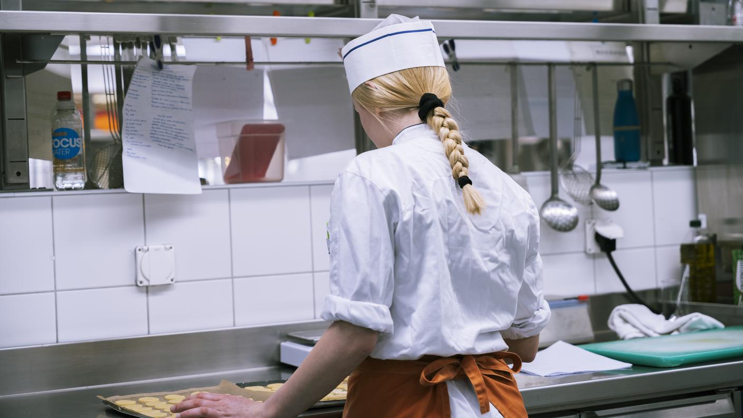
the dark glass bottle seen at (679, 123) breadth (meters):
0.07
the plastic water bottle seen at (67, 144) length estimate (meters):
0.24
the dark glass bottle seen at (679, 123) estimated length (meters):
0.28
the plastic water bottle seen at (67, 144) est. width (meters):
0.08
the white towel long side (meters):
0.31
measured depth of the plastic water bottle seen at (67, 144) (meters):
2.81
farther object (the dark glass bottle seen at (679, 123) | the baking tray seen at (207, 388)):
dark glass bottle
